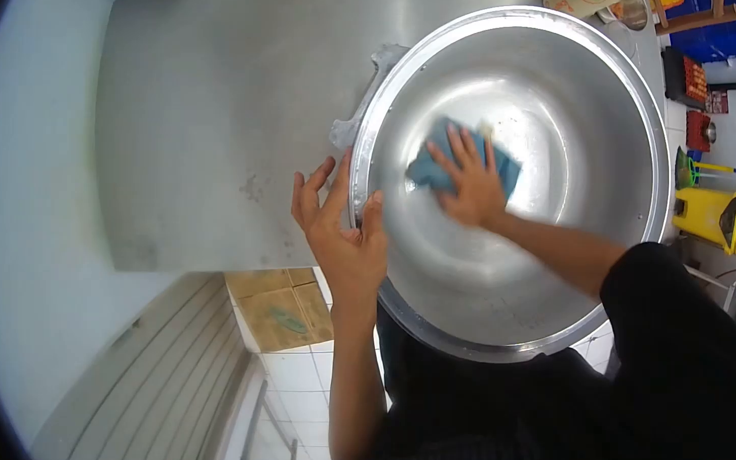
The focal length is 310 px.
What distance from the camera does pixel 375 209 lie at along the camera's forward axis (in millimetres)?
331

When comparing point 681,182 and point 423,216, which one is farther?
point 681,182

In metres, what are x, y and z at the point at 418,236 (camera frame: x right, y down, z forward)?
(0.088, 0.012, 0.538)

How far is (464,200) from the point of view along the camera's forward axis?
477 mm

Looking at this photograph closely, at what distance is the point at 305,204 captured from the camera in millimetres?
326

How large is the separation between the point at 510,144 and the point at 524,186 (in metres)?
0.086

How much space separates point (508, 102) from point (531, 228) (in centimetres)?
23.1

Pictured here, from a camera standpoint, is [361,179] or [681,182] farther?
[681,182]

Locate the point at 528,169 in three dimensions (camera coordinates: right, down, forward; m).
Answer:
(0.298, -0.114, 0.522)

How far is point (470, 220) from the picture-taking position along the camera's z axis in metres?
0.473

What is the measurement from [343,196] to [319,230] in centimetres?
4.1

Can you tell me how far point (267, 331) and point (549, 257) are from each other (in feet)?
4.886

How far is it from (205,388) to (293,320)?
0.596 m

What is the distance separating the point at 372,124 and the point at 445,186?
0.212m

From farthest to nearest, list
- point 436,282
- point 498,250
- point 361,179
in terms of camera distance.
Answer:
point 498,250, point 436,282, point 361,179

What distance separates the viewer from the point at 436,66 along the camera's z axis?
404 millimetres

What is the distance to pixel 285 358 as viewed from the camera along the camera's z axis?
163.3 centimetres

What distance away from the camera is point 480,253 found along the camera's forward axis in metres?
0.599

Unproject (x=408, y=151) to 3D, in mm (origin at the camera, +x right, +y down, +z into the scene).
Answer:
(64, -128, 492)

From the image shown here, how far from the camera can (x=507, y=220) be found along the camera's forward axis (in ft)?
1.483

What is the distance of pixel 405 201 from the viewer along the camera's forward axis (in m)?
0.518

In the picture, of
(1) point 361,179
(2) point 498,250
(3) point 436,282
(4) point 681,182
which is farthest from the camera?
(4) point 681,182
